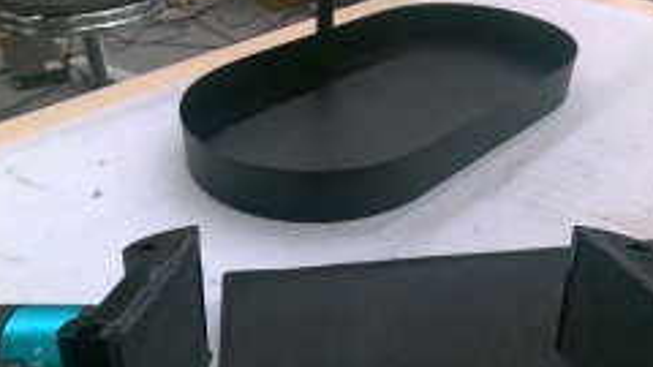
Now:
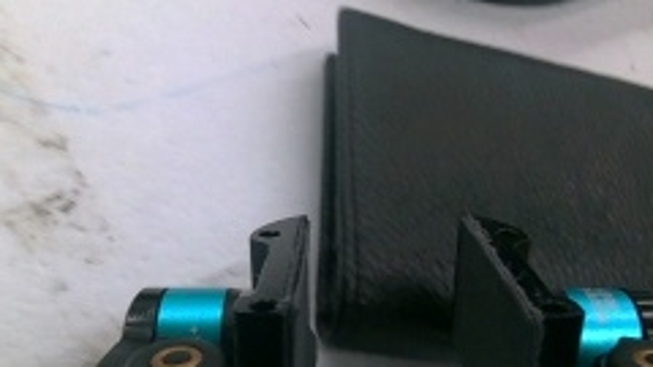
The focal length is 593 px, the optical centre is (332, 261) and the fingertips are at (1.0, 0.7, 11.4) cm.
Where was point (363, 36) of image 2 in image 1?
[238, 290]
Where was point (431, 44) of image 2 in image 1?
[290, 279]
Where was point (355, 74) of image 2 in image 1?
[231, 319]
